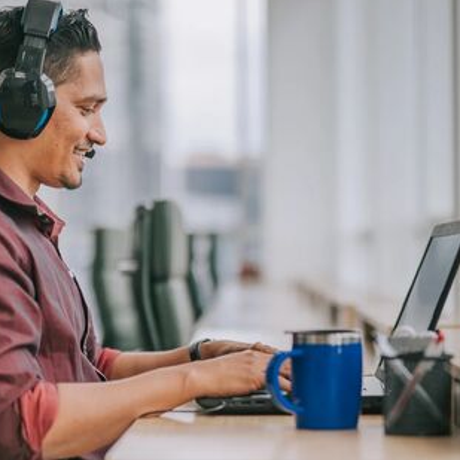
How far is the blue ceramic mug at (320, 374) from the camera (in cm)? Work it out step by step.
Edge pixels: (314, 330), (314, 430)
Real span ≈ 12.4 cm
Apparent span = 430 - 330 = 100 px
Focal length ≈ 1230 px
Distance from the camera = focal length · real span / apparent span = 1230 · 12.4 / 100 = 152.5 cm
